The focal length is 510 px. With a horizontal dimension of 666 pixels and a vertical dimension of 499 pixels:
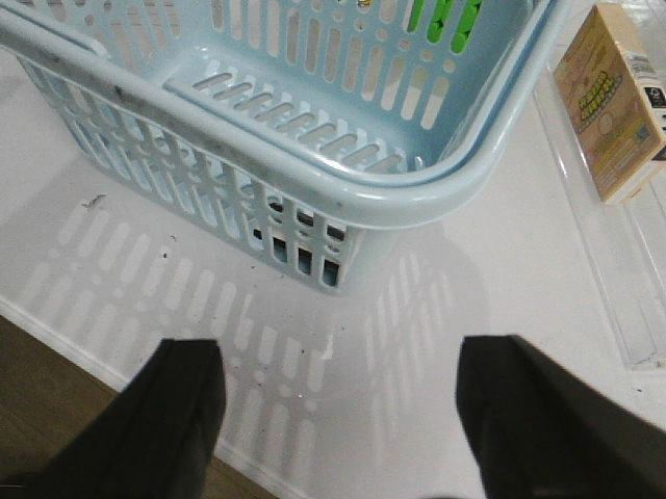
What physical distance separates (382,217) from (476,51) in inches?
8.02

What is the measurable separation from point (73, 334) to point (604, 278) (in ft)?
1.301

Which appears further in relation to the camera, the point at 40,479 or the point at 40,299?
the point at 40,299

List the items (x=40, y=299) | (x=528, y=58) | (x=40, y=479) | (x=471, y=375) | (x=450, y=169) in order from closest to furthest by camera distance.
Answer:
(x=40, y=479) → (x=471, y=375) → (x=450, y=169) → (x=528, y=58) → (x=40, y=299)

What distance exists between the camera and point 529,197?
441mm

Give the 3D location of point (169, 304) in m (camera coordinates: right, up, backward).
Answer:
(-0.114, -0.047, -0.365)

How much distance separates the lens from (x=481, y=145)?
222 millimetres

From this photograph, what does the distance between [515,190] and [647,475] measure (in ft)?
1.324

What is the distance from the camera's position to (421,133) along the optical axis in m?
0.433

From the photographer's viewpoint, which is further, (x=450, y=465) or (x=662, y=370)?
(x=662, y=370)

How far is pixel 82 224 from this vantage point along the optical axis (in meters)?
0.389

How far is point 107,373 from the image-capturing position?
0.340m

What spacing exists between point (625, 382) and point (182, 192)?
0.342m

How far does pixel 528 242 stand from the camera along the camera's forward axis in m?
0.418

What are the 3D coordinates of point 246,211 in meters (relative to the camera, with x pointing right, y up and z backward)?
(-0.052, 0.016, -0.316)

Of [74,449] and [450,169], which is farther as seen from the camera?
[450,169]

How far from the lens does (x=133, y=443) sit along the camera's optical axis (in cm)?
7.9

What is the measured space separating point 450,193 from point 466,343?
0.110 m

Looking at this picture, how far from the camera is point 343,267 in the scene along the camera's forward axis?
31.4 centimetres

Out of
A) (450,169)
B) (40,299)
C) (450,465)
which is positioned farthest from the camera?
(40,299)

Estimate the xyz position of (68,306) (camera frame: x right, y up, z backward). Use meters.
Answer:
(-0.181, -0.048, -0.358)

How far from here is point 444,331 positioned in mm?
375

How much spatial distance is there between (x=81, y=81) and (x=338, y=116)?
0.255 m
